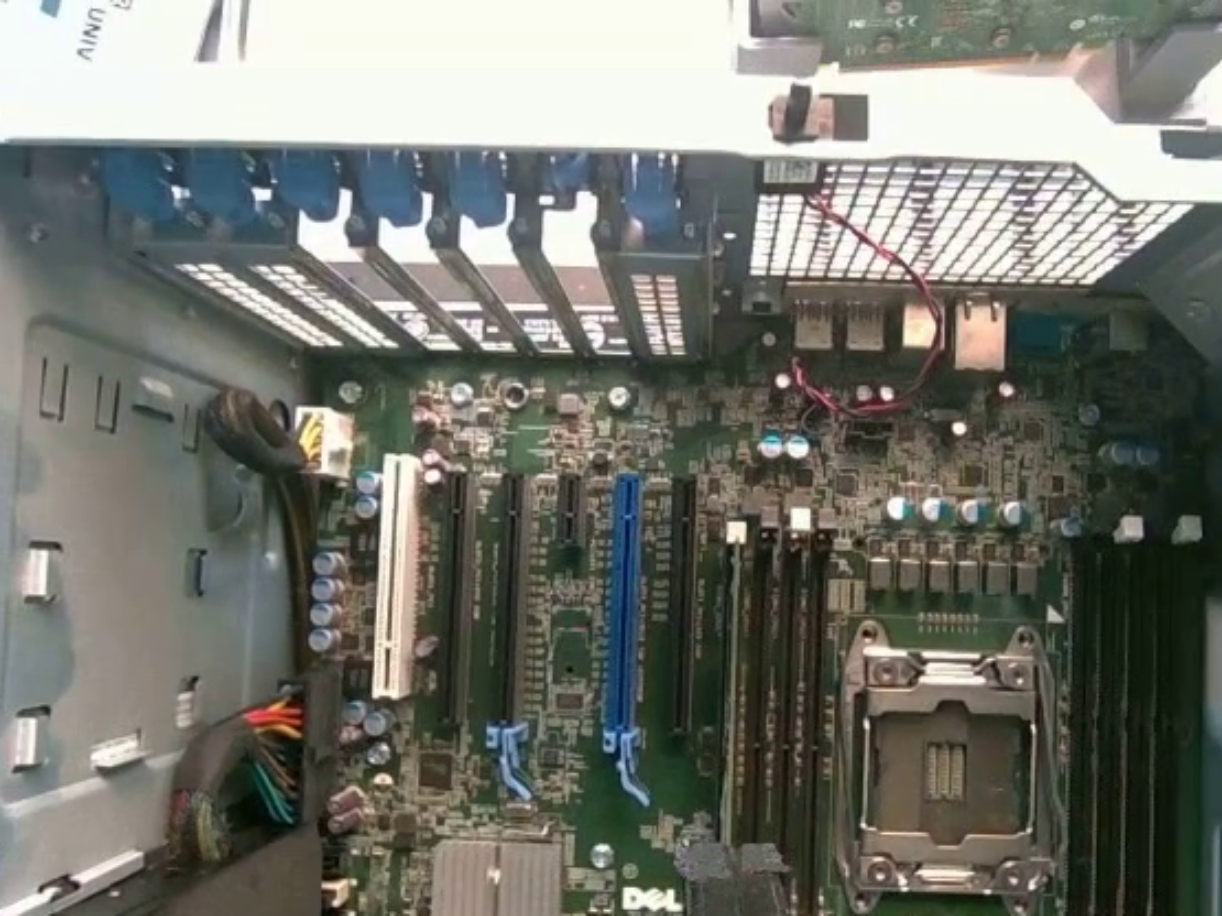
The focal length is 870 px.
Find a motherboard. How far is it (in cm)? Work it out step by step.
Location: (650, 613)
Endpoints: (344, 666), (1161, 666)
Apparent size = 1161 - 344 = 817 px
True size: about 29.6 cm
Distance from the camera = focal length * true size / apparent size = 870 * 29.6 / 817 = 31.5 cm
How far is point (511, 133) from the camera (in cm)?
17.0
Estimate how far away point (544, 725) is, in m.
0.32
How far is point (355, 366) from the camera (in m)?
0.32
